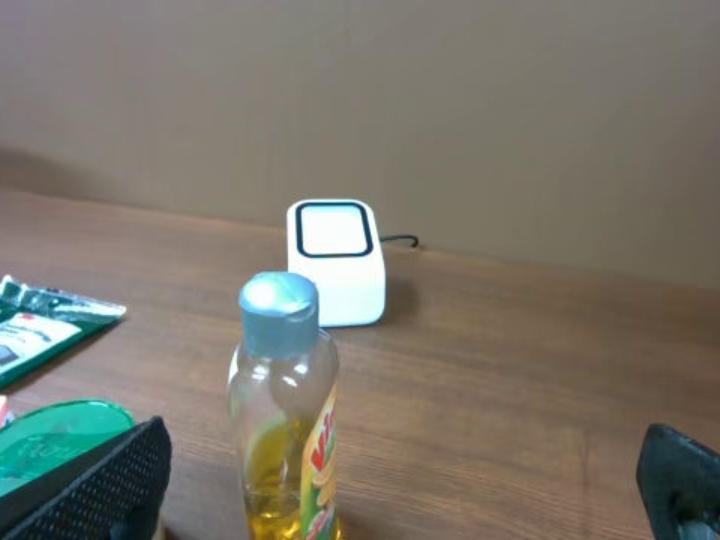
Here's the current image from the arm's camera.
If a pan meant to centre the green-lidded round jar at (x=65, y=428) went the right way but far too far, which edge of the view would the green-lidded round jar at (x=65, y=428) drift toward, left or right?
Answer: right
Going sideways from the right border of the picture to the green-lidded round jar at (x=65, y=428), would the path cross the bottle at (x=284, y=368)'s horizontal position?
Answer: yes
